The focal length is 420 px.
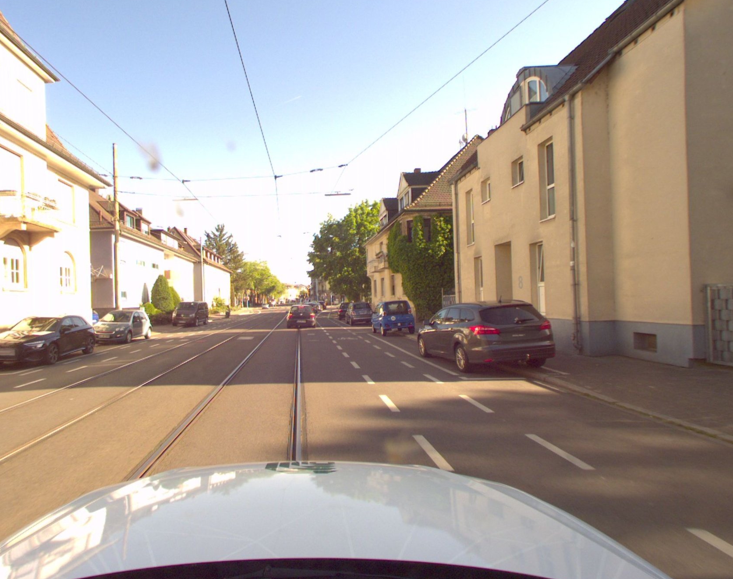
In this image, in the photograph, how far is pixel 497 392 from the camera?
7.52m

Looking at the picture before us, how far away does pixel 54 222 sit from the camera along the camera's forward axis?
1555 cm

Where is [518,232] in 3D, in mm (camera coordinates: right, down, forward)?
(4562, -1738, 14369)

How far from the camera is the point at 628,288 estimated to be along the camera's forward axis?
1098 centimetres

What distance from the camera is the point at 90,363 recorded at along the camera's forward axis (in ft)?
36.3

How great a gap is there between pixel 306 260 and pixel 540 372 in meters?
41.0

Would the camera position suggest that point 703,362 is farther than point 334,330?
No

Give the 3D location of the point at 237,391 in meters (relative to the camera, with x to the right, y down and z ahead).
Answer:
(-2.31, 1.78, 7.18)

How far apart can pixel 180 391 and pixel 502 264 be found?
12270 millimetres

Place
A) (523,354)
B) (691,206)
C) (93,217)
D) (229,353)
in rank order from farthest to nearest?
(93,217) → (229,353) → (691,206) → (523,354)

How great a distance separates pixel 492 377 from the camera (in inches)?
350

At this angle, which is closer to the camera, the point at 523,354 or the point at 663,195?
the point at 523,354

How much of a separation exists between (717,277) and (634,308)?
1.62m

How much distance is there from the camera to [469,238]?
18.4m

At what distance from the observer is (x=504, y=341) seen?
889 centimetres

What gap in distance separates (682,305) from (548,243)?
3755mm

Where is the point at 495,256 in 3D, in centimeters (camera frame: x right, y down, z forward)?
(433, -111, 1602)

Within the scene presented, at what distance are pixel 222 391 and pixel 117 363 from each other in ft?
18.4

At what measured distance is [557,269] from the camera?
12.5 meters

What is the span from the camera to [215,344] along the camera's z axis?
15724 mm

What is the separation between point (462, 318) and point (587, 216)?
4.17 metres

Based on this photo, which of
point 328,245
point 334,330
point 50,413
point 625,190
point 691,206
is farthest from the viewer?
point 328,245
